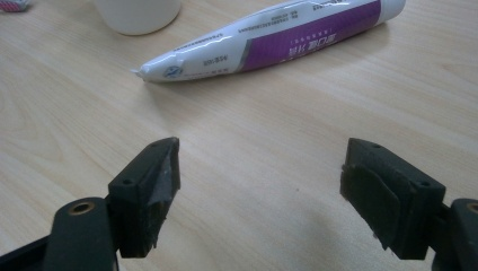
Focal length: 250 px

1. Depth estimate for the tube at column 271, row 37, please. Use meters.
0.162
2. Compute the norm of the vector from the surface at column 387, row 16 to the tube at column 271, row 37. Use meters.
0.093
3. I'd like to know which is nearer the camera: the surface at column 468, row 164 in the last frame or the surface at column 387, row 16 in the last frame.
surface at column 468, row 164 in the last frame
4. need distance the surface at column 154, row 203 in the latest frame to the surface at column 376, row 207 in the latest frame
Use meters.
0.069
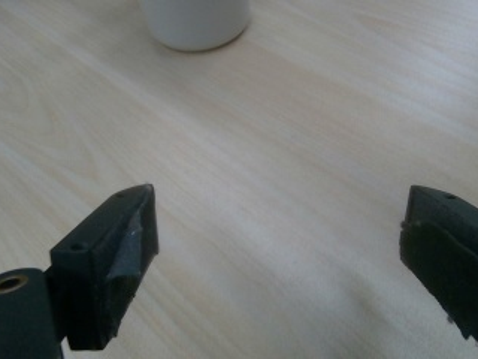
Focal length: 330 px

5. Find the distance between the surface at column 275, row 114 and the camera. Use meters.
0.174
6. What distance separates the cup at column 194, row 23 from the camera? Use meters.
0.199
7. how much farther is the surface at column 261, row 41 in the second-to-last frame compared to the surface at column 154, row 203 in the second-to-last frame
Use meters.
0.089
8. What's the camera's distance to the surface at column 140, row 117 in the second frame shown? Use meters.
0.184
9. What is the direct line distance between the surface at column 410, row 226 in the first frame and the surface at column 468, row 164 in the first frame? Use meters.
0.103
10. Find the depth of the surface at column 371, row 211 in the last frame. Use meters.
0.138
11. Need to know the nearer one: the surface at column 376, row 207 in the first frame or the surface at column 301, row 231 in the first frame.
surface at column 376, row 207 in the first frame
